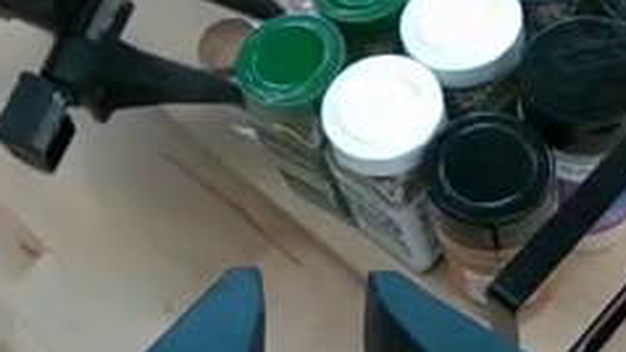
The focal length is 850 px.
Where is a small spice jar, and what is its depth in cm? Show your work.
Location: (464, 19)
Opposite edges: (403, 45), (522, 45)
Size in pixels = 522 - 403 = 119 px
Physical size ≈ 4.3 cm
Depth = focal length * physical size / size in pixels = 850 * 4.3 / 119 = 30.7 cm
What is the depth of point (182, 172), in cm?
51.5
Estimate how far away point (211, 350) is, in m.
0.080
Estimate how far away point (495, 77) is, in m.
0.313
